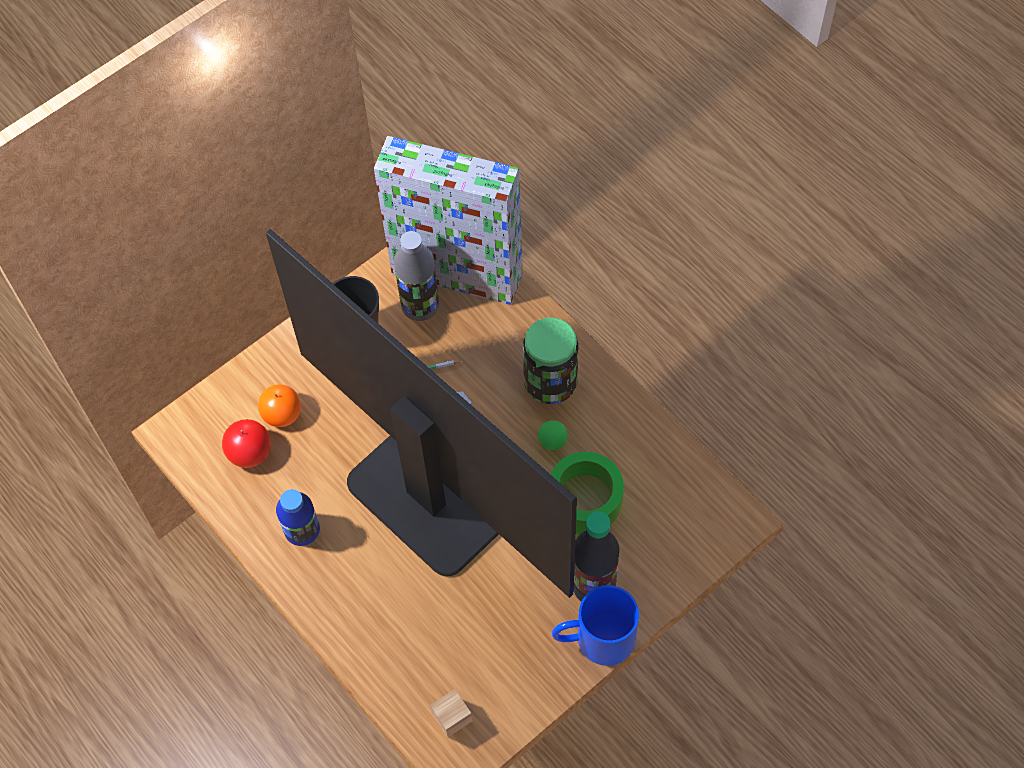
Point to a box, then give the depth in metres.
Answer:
(454, 215), 2.295 metres

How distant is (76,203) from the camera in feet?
7.62

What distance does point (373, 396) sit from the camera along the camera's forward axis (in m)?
2.21

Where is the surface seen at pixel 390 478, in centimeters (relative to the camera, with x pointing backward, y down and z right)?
(-233.8, 13.5, -17.4)

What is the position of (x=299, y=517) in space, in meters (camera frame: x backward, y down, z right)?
(-2.233, 0.182, -0.290)

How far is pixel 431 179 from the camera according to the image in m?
2.24

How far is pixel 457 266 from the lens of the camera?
242.0cm

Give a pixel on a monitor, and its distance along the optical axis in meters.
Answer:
(437, 440), 2.127 meters

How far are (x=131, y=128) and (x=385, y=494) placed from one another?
625mm

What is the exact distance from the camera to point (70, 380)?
2.63 meters

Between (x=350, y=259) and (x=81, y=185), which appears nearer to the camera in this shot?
(x=81, y=185)

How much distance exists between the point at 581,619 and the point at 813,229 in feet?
5.35

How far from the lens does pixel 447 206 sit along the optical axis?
2279 mm

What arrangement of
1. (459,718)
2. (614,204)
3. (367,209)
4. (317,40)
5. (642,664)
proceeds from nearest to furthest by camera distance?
(459,718) → (317,40) → (367,209) → (642,664) → (614,204)

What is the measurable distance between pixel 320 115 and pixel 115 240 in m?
0.38

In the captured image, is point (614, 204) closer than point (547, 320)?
No

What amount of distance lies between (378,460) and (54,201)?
1.907 feet

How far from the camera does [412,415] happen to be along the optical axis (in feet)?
6.83

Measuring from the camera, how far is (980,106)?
3670 mm
